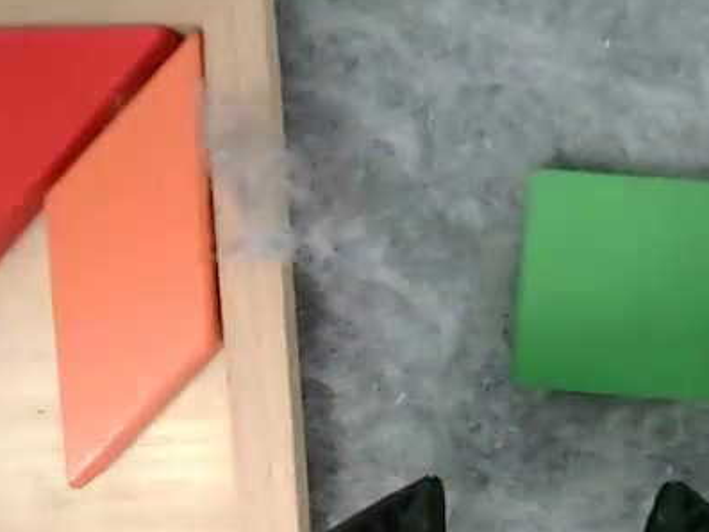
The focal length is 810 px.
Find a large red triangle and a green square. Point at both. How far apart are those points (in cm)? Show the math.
Large red triangle: pixel (6, 100), depth ≈ 13.5 cm
Green square: pixel (633, 259), depth ≈ 13.8 cm
Difference across the image ≈ 10.8 cm
Depth difference = 13.8 − 13.5 = 0.3 cm
Total distance = √(difference across the image² + depth difference²) = √(10.8² + 0.3²) = 10.8 cm
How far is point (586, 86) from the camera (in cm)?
14.3
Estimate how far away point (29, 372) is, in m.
0.148
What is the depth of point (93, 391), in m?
0.143
